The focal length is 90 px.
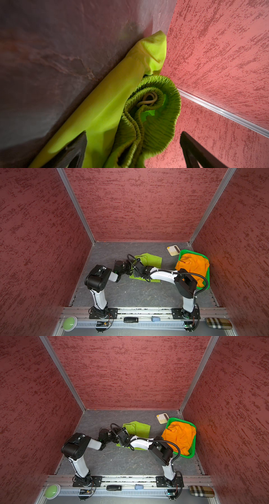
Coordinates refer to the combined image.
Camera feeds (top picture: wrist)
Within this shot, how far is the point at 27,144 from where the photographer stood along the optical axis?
2.06 inches

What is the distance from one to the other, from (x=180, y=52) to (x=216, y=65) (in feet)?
0.552

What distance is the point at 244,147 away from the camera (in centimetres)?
66.1

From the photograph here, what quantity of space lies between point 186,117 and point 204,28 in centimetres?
61.8

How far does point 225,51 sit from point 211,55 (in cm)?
4.5

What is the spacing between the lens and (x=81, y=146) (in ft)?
0.240

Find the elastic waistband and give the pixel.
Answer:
(160, 123)

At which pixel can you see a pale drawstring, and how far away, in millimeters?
(148,99), 147 millimeters

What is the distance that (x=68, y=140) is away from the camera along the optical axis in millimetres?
66

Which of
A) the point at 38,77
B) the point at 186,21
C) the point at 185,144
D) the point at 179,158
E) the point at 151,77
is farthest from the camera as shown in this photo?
the point at 179,158

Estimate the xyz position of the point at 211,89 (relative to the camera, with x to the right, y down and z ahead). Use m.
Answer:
(0.489, 0.036, 0.595)

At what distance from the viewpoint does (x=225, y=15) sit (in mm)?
285

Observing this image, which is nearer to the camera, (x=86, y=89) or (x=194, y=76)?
(x=86, y=89)

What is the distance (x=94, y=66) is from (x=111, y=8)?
41 mm

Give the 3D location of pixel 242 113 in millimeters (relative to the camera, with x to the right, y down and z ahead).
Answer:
(730, 185, 631)

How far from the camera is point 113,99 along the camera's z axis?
8.5cm

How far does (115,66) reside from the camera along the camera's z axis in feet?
0.350

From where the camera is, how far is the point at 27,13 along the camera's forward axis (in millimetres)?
33

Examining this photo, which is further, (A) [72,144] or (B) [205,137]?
(B) [205,137]
